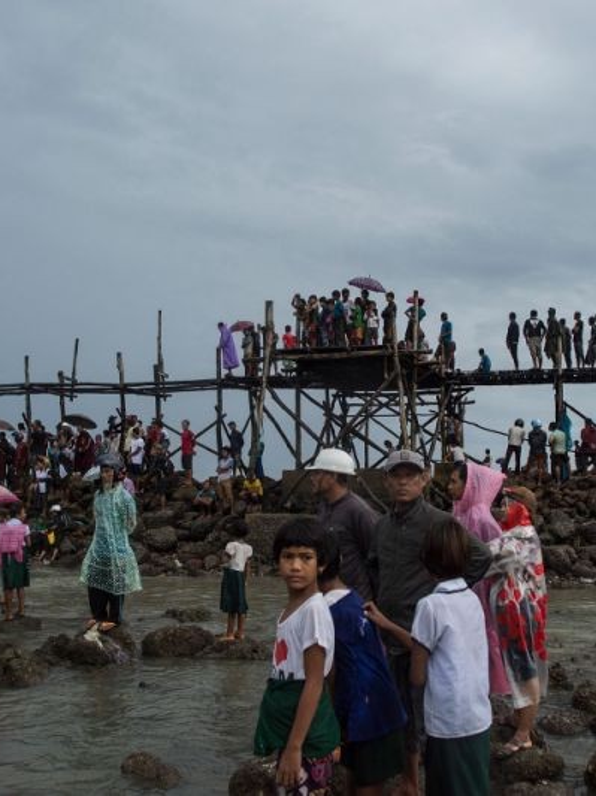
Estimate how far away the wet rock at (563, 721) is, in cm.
586.9
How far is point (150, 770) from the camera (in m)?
4.906
